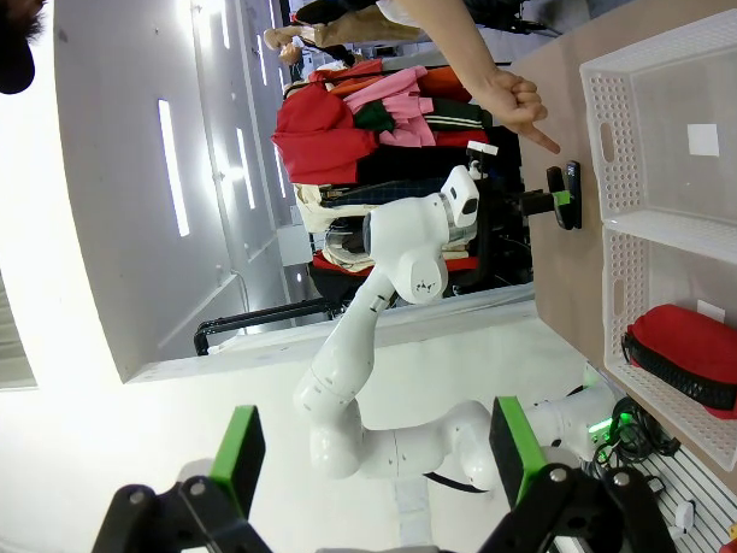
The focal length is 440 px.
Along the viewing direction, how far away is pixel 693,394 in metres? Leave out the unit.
0.3
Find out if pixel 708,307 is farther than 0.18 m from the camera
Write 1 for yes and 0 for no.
1
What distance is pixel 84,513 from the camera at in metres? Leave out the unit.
2.1
